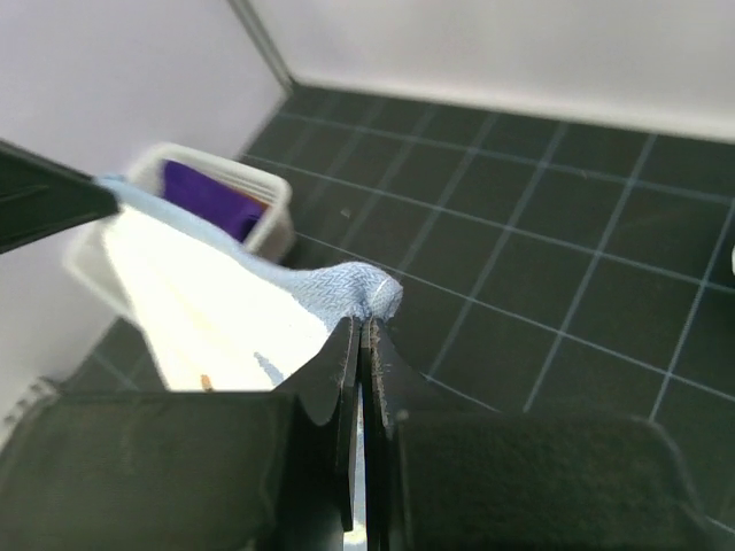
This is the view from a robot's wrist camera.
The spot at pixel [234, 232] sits 0.59 m from the camera.
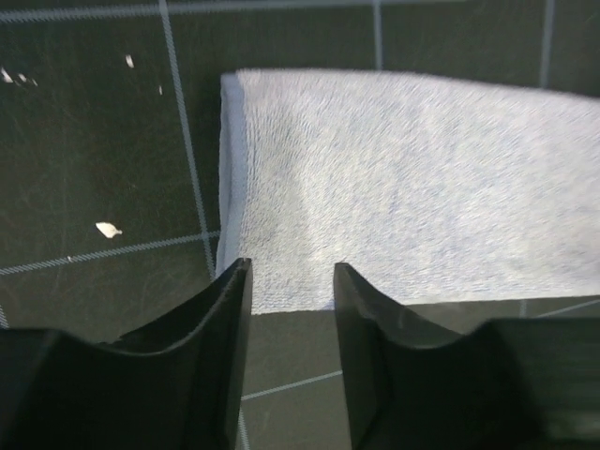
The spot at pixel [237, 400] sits 0.12 m from the camera.
